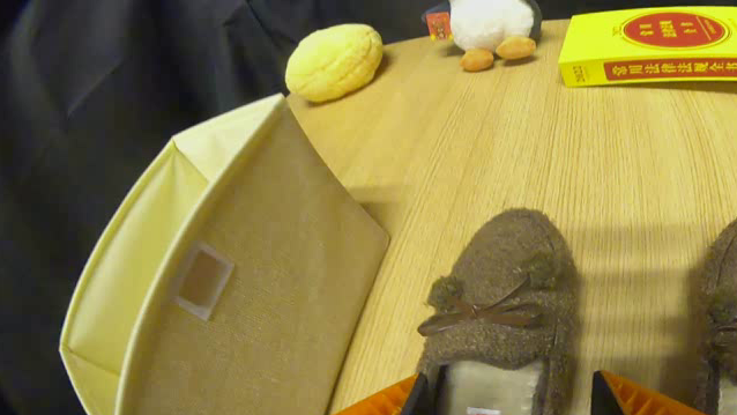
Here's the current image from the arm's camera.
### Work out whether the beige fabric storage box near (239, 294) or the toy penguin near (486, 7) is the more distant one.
Probably the toy penguin.

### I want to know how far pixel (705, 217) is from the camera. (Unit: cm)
It's 19.9 cm away.

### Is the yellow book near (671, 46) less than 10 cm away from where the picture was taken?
No.

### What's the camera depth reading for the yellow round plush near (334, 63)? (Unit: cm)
Somewhere near 55.0 cm.

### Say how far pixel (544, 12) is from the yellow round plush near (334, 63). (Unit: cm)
Estimated: 40.0 cm.

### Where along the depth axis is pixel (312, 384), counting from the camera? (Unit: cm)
The camera is 24.9 cm from pixel (312, 384).

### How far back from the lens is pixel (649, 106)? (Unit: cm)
It's 29.6 cm away.

